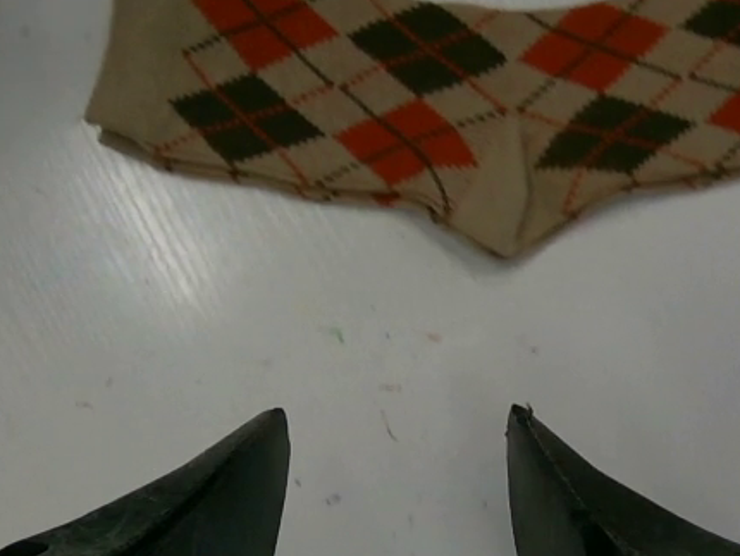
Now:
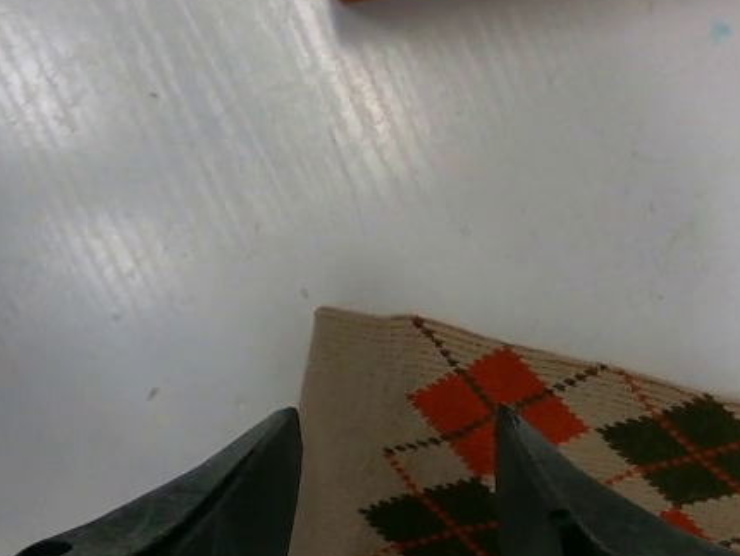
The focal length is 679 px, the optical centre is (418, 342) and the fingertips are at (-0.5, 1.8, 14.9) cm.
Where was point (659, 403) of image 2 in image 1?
[392, 8]
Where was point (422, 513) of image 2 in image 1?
[217, 105]
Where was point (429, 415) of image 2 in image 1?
[208, 15]
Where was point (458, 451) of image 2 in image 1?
[235, 48]
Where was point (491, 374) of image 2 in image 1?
out of view
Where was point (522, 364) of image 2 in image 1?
out of view
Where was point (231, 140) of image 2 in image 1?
out of view
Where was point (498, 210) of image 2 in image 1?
out of view
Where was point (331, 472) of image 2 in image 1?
[144, 68]
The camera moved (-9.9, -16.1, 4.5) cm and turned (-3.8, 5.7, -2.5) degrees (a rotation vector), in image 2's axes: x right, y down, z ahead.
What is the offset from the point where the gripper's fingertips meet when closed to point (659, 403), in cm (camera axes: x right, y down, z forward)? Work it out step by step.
Match in image 1: (392, 8)
Lens distortion: small
With the camera's turn undone = (392, 8) rotated by (3.8, -5.7, 2.5) degrees = (338, -55)
Parallax in y = -55 − 403 = -458 px
Pixels from centre = -55 − 342 = -397 px
Depth = (focal length × move down − pixels from centre × move ahead) / parallax = (679 × (-16.1) − (-397) × 4.5) / (-458) = (-10931.9 − (-1786.5)) / (-458) = -9145.4 / (-458) = 20.0 cm
Right of the camera = (x − centre x) × depth / focal length = (659 − 418) × 20.0 / 679 = 7.1 cm
Down from the camera = (y − centre y) × depth / focal length = (403 − 342) × 20.0 / 679 = 1.8 cm
Offset = (right, down, depth) − fingertips = (7.1, 1.8, 20.0) − (-0.5, 1.8, 14.9) = (7.6, 0.0, 5.1) cm
Between the fingers? no
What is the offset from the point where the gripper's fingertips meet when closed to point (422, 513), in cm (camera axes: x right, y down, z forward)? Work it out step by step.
Match in image 1: (217, 105)
Lens distortion: small
With the camera's turn undone = (217, 105) rotated by (3.8, -5.7, 2.5) degrees = (147, 33)
Parallax in y = 33 − 513 = -480 px
Pixels from centre = 33 − 342 = -309 px
Depth = (focal length × move down − pixels from centre × move ahead) / parallax = (679 × (-16.1) − (-309) × 4.5) / (-480) = (-10931.9 − (-1390.5)) / (-480) = -9541.4 / (-480) = 19.9 cm
Right of the camera = (x − centre x) × depth / focal length = (422 − 418) × 19.9 / 679 = 0.1 cm
Down from the camera = (y − centre y) × depth / focal length = (513 − 342) × 19.9 / 679 = 5.0 cm
Offset = (right, down, depth) − fingertips = (0.1, 5.0, 19.9) − (-0.5, 1.8, 14.9) = (0.6, 3.2, 5.0) cm
Between the fingers? no
